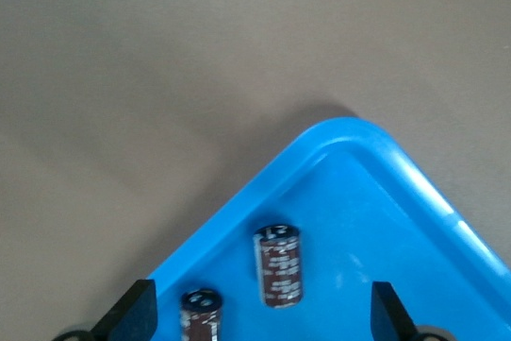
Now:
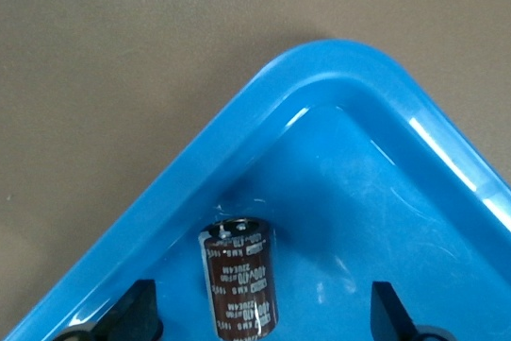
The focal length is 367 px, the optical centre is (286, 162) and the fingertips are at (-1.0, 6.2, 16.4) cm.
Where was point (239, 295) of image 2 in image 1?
[280, 276]
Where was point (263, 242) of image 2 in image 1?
[297, 242]
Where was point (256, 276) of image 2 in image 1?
[292, 264]
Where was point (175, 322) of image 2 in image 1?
[230, 296]
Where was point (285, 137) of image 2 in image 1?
[311, 172]
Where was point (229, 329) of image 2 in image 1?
[273, 298]
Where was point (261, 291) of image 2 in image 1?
[295, 274]
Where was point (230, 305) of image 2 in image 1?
[274, 282]
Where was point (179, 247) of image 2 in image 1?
[237, 244]
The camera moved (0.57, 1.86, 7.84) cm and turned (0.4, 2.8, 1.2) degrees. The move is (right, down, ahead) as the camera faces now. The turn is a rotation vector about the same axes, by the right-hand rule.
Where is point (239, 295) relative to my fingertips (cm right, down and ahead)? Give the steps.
In image 1: (280, 276)
Lens distortion: small
Corrected for the turn = (280, 276) rotated by (-0.4, -2.8, -1.2) degrees = (264, 279)
Shift in x = 264 - 239 = 25 px
Pixels from centre = 264 - 286 = -22 px
Depth = (focal length * move right - pixels from centre * move ahead) / shift = (367 * 0.57 - (-22) * 7.84) / 25 = (209.19 - (-172.48)) / 25 = 381.67 / 25 = 15.3 cm
Right of the camera = (x - centre x) * depth / focal length = (239 - 286) * 15.3 / 367 = -2.0 cm
Down from the camera = (y - centre y) * depth / focal length = (295 - 162) * 15.3 / 367 = 5.5 cm
Offset = (right, down, depth) - fingertips = (-2.0, 5.5, 15.3) - (-1.0, 6.2, 16.4) = (-1.0, -0.7, -1.1) cm
Between the fingers? yes
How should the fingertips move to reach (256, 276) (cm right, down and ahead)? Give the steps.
In image 1: (292, 264)
Lens distortion: small
Corrected for the turn = (292, 264) rotated by (-0.4, -2.8, -1.2) degrees = (276, 267)
Shift in x = 276 - 256 = 20 px
Pixels from centre = 276 - 286 = -10 px
Depth = (focal length * move right - pixels from centre * move ahead) / shift = (367 * 0.57 - (-10) * 7.84) / 20 = (209.19 - (-78.4)) / 20 = 287.59 / 20 = 14.4 cm
Right of the camera = (x - centre x) * depth / focal length = (256 - 286) * 14.4 / 367 = -1.2 cm
Down from the camera = (y - centre y) * depth / focal length = (276 - 162) * 14.4 / 367 = 4.5 cm
Offset = (right, down, depth) - fingertips = (-1.2, 4.5, 14.4) - (-1.0, 6.2, 16.4) = (-0.2, -1.7, -2.0) cm
Between the fingers? no
